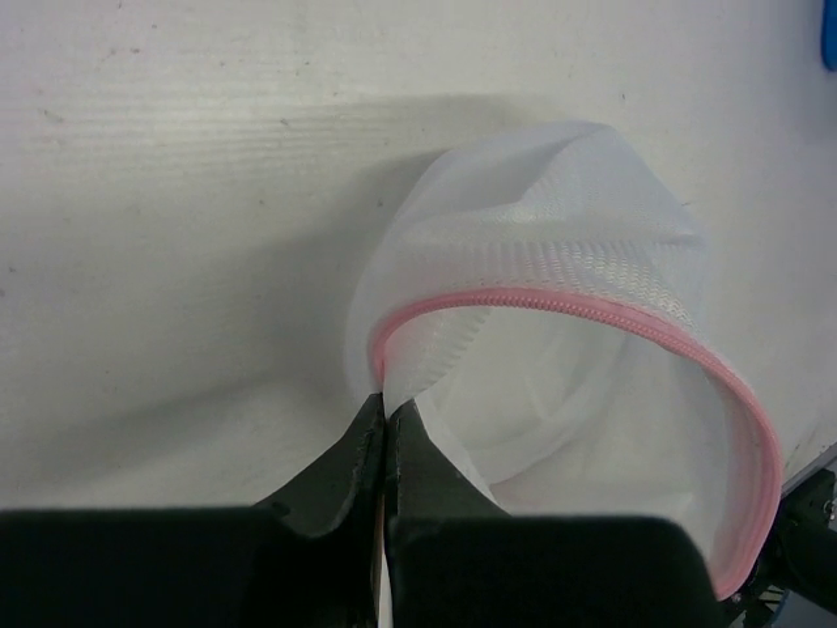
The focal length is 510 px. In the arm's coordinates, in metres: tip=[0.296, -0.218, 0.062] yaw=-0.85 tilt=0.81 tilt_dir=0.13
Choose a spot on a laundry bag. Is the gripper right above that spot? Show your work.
Laundry bag: pixel (589, 419)
Spot straight below the gripper: (331, 357)
Offset right in the picture ~ 0.129 m
Offset up in the picture ~ -0.047 m
Picture right, in the arm's axes = (cos(yaw), sin(yaw)) = (cos(-0.85), sin(-0.85)) = (0.660, -0.751)
Picture up, in the arm's axes = (-sin(yaw), cos(yaw)) = (0.751, 0.660)
Move = offset right * picture right + offset up * picture up = 0.129 * (0.660, -0.751) + (-0.047) * (0.751, 0.660) = (0.050, -0.128) m
Target = tip + move = (0.296, -0.218) + (0.050, -0.128) = (0.346, -0.346) m
Length of the move = sqrt(0.050**2 + (-0.128)**2) = 0.137 m
Lined up (within 0.02 m)? 0.137 >= 0.02, so no
